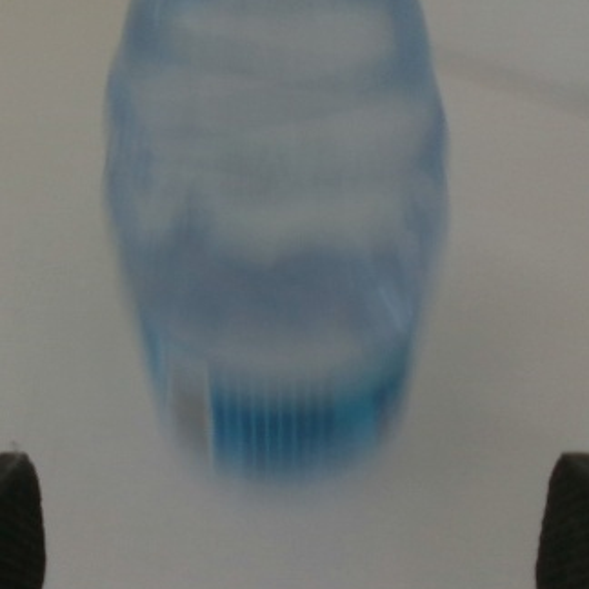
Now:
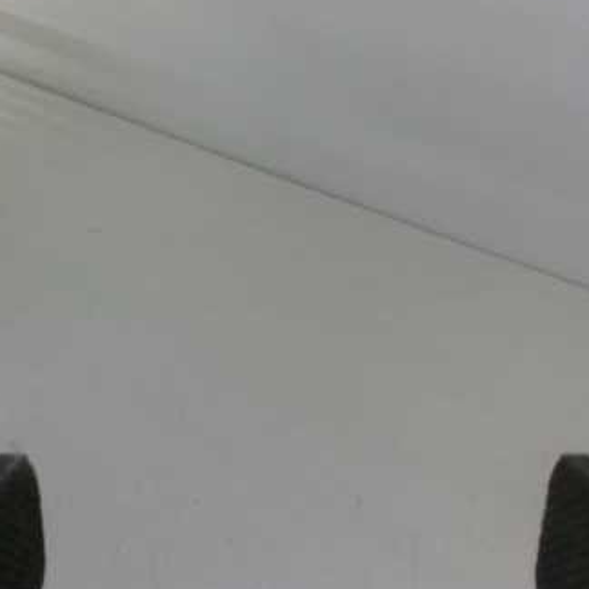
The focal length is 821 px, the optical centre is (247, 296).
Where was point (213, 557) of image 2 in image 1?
out of view
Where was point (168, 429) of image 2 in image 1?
hidden
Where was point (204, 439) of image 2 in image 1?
[80, 480]
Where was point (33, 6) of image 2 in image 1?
out of view
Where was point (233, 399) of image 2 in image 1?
[147, 390]
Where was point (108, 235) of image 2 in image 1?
out of view
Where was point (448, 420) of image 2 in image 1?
out of view
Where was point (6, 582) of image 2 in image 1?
on the gripper
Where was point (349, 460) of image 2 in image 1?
[392, 526]
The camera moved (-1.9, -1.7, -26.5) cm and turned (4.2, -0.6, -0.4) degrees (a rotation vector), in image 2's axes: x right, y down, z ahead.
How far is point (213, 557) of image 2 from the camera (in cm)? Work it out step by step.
Same point in image 1: out of view, so can't triangulate
Estimated depth ≈ 44.2 cm
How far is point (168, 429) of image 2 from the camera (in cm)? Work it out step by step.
Same point in image 1: hidden, so can't triangulate
Estimated depth ≈ 49.4 cm
